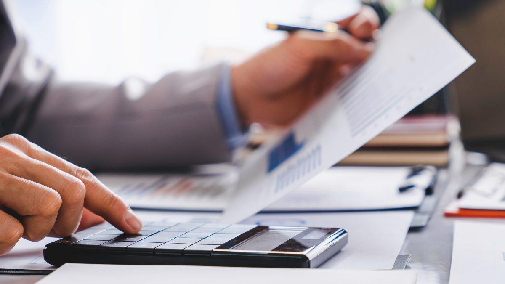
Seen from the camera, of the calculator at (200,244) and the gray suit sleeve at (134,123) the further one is the gray suit sleeve.
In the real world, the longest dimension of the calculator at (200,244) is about 18 cm.
